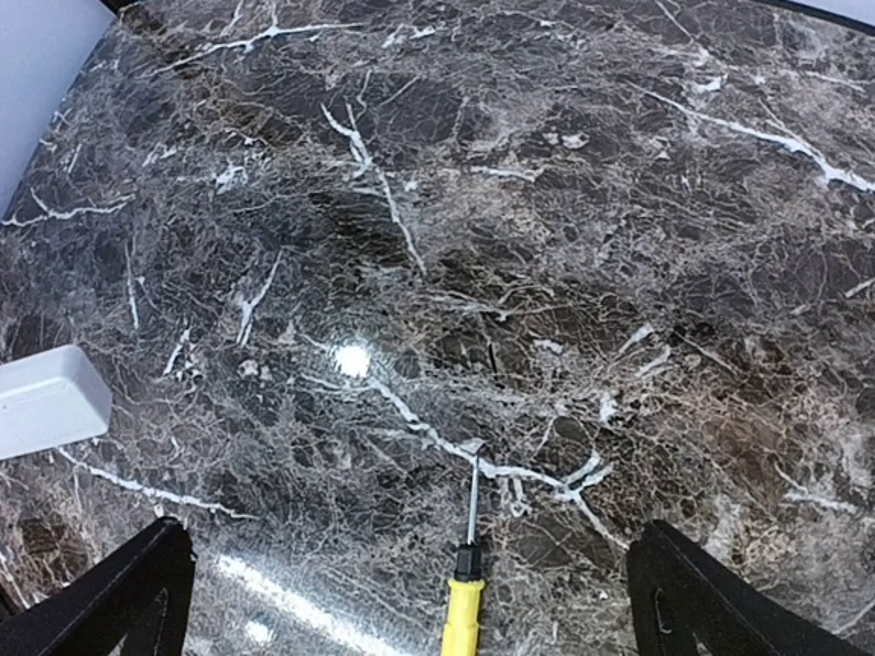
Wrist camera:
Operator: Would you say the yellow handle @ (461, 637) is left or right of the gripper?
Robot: right
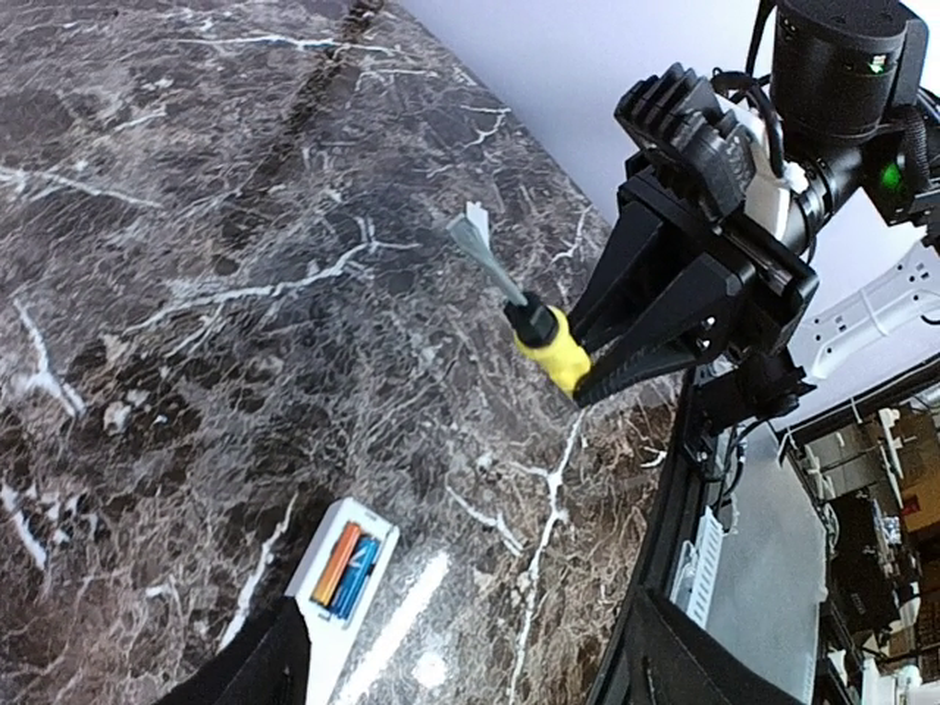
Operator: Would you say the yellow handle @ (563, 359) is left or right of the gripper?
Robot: right
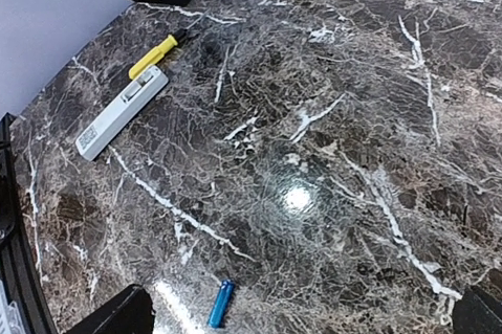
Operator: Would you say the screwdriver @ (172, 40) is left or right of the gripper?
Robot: left
